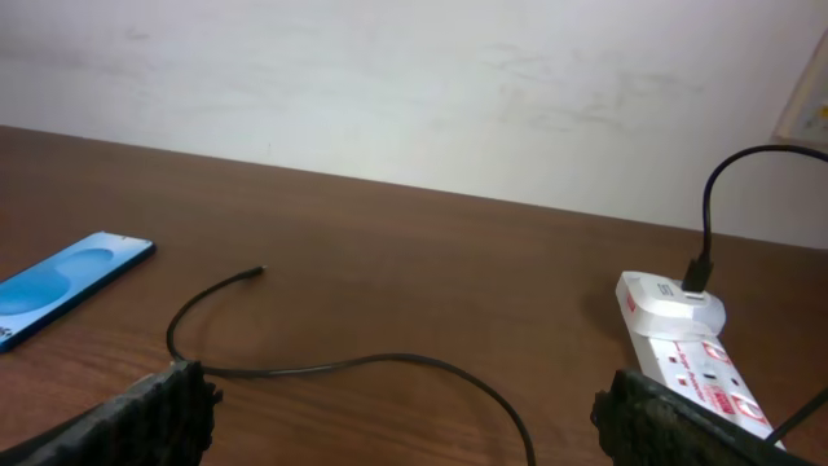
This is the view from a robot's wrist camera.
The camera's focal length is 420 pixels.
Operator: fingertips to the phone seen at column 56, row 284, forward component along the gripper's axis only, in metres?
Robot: 0.238 m.
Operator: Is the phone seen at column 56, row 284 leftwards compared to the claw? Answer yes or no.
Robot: Yes.
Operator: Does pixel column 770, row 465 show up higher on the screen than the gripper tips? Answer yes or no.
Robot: No.
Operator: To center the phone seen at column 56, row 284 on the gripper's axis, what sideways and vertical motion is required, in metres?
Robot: Left 0.312 m, then down 0.122 m.
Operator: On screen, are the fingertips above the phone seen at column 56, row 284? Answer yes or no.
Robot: No.
